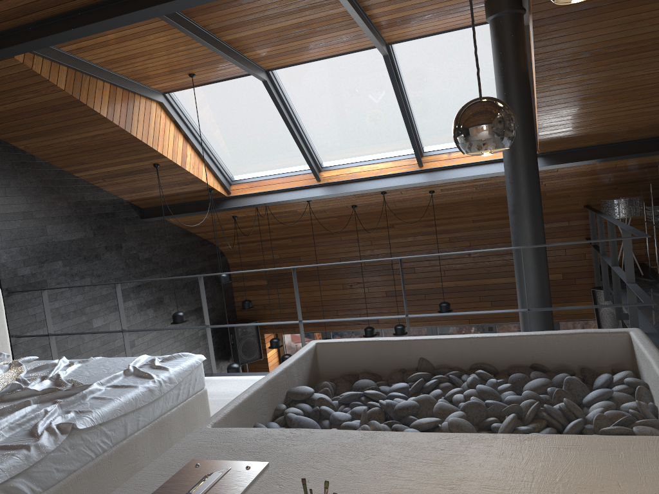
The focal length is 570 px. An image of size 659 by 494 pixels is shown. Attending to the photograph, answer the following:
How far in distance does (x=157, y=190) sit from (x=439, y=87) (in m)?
3.81

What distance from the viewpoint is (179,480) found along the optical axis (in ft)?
6.09

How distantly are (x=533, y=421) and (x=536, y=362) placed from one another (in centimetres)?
74

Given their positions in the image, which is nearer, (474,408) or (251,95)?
(474,408)

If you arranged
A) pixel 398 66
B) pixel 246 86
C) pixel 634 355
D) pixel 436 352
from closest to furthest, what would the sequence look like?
1. pixel 634 355
2. pixel 436 352
3. pixel 398 66
4. pixel 246 86

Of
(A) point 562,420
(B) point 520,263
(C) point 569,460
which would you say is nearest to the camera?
(C) point 569,460

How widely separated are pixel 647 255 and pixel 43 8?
7.63m

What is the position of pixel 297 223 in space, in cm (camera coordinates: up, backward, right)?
(34, -878, -50)

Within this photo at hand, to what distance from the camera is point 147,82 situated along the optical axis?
6.05 m

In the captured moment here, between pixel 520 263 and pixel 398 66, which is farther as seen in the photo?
pixel 398 66

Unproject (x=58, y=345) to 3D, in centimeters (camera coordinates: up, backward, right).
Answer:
(-113, -650, -308)

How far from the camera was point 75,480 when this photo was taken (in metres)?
2.37

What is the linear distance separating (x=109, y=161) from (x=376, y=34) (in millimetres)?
3408

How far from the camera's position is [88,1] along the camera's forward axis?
3983mm

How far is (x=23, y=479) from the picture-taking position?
2147 millimetres

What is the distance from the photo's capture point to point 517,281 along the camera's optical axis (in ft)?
16.4

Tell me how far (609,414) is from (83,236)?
633cm

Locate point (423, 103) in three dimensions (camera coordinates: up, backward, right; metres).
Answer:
(1.57, -6.26, 1.03)

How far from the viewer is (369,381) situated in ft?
10.3

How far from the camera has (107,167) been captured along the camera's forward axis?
6.75 m

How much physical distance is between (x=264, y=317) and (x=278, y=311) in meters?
0.31

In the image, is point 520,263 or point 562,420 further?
point 520,263

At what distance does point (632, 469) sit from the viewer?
1588mm
